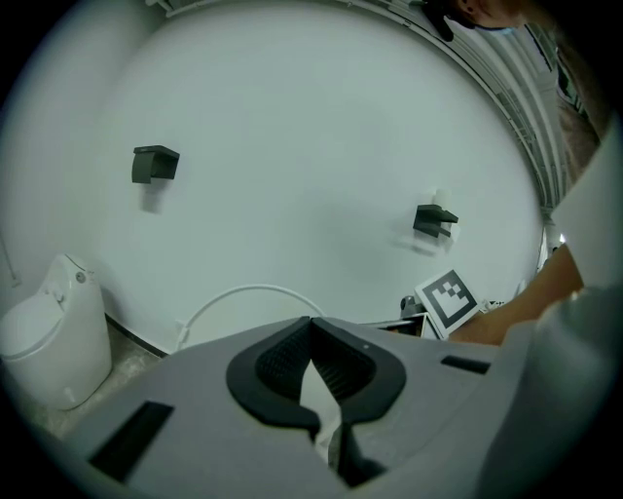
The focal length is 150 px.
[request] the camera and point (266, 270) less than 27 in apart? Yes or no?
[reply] Yes.
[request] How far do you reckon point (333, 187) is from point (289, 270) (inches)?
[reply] 12.8
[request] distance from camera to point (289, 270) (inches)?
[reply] 20.1
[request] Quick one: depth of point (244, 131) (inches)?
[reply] 16.4
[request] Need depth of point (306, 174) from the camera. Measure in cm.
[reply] 46.4
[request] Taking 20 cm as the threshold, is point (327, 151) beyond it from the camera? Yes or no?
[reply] Yes.
